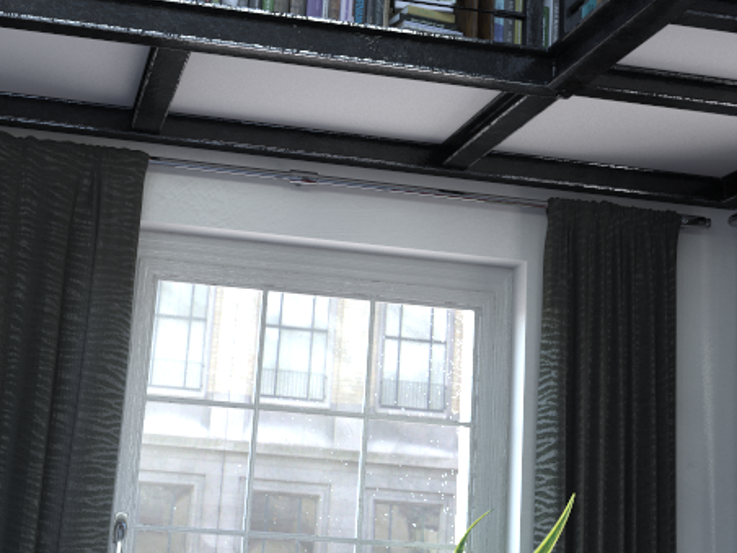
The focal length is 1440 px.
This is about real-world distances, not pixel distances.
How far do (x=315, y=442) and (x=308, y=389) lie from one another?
0.49 ft

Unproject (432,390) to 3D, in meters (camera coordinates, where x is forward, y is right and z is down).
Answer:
(4.28, 0.19, 0.33)

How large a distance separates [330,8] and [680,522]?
1764 millimetres

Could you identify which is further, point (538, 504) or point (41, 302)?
point (538, 504)

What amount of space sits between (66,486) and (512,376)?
1.33 m

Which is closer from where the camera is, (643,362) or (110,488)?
(110,488)

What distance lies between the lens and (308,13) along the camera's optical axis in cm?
393

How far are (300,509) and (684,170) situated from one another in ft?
4.87

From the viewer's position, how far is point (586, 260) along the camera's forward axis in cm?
417

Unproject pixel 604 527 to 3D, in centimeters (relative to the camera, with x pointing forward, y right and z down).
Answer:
(410, 65, 68)

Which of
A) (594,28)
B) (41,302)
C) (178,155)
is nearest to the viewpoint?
(594,28)

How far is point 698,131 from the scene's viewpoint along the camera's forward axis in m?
3.88

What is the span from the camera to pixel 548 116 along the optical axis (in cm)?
382

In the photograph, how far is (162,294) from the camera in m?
4.14

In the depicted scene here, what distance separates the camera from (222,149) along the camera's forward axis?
4.06 metres

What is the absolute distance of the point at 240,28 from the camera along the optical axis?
10.5 ft

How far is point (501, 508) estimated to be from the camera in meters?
4.26

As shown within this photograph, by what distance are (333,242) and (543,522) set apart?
0.96m

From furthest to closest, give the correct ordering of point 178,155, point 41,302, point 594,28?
point 178,155 → point 41,302 → point 594,28

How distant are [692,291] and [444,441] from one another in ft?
2.84

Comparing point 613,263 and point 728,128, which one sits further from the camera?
point 613,263

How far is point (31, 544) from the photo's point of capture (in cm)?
368

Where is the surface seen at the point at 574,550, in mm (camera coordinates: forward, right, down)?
(4014, 553, 728)
